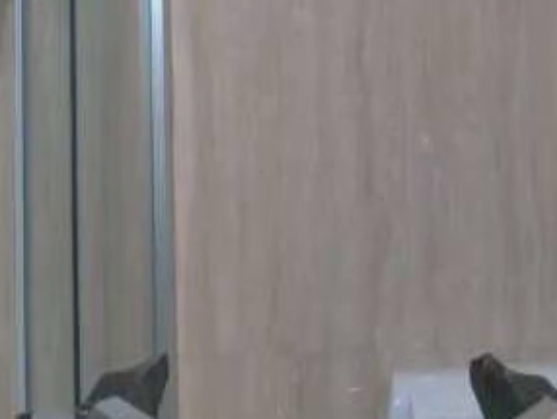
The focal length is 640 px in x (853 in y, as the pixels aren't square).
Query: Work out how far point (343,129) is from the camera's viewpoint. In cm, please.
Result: About 110.0 centimetres.
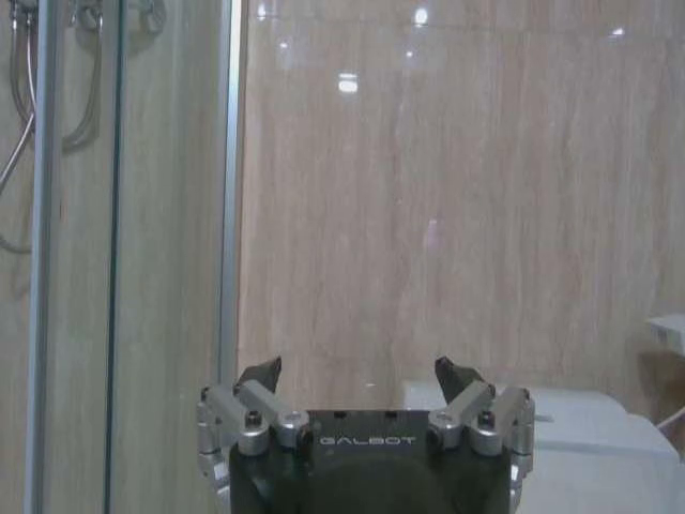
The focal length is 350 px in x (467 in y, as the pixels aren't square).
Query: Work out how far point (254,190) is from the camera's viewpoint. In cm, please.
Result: About 81.5 centimetres.
